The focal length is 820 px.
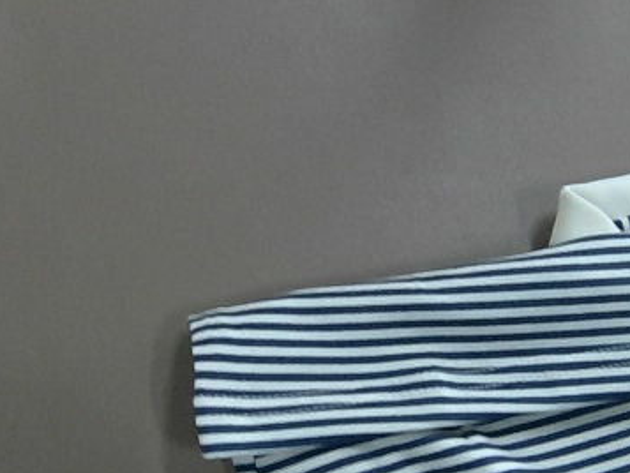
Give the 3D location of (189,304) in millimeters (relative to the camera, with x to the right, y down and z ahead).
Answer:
(-46, 25, 300)

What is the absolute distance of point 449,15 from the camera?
0.38 m

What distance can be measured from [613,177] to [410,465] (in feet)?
0.52

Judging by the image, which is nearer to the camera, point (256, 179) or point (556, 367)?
point (556, 367)

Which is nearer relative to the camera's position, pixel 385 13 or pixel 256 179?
pixel 256 179

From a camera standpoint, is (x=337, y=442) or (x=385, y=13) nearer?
(x=337, y=442)

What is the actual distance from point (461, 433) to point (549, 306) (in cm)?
5.9

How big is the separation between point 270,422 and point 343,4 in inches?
7.46

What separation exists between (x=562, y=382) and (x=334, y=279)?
9.3 cm

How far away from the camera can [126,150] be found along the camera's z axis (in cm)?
32.2

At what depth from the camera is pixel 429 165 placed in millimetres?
341

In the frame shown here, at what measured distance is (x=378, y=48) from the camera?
1.184ft

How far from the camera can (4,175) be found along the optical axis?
12.18 inches

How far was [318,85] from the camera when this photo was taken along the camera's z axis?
348 millimetres

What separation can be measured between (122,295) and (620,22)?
0.853 feet

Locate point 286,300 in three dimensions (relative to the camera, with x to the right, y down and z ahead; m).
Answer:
(-0.010, 0.023, 0.297)

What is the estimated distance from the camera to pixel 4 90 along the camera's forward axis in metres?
0.32

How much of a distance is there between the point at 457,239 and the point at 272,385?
0.10 metres

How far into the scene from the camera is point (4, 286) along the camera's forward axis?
0.957ft

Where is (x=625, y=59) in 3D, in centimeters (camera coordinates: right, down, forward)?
(14.1, -8.0, 38.1)

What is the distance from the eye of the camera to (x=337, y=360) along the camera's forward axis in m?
0.29

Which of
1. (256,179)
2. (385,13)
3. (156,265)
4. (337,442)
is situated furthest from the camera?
(385,13)

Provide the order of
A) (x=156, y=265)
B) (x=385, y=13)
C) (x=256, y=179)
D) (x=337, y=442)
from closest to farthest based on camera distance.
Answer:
(x=337, y=442) < (x=156, y=265) < (x=256, y=179) < (x=385, y=13)
